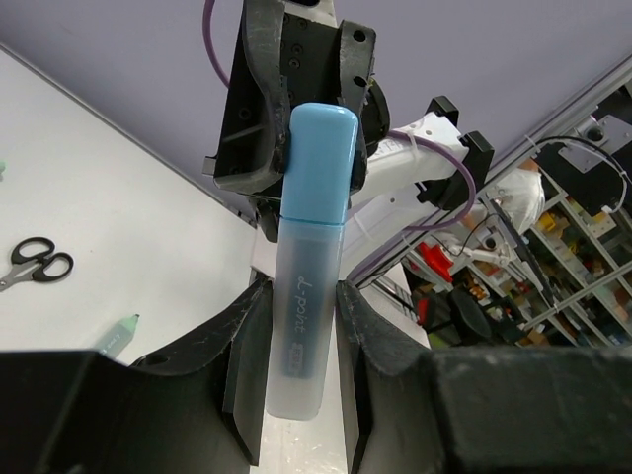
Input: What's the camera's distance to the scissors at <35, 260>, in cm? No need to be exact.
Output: 43
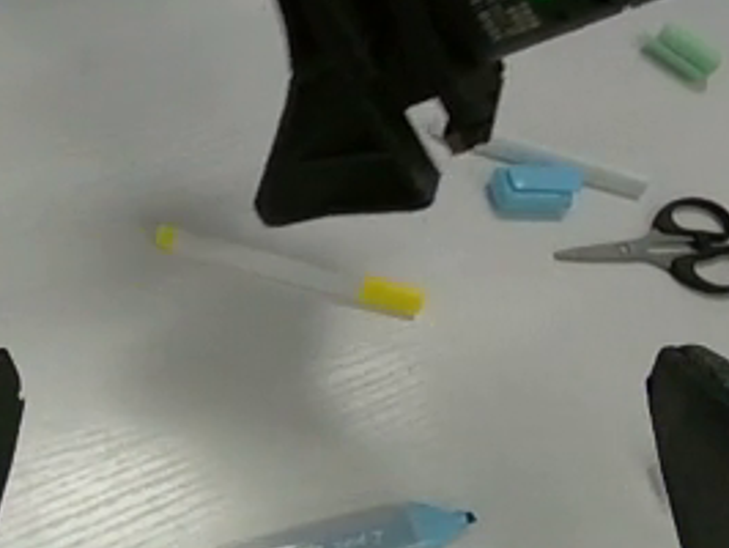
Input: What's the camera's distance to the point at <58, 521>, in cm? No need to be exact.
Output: 39
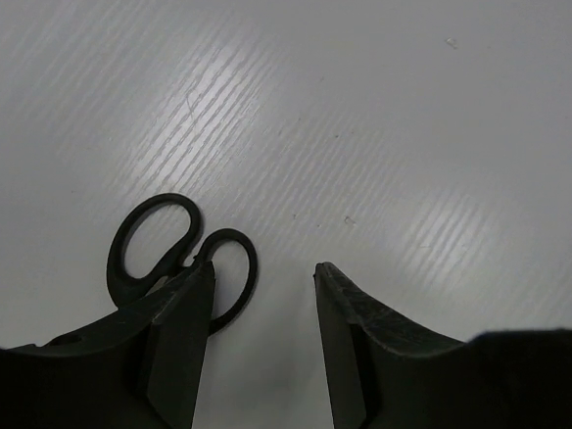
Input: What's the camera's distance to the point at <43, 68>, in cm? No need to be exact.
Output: 15
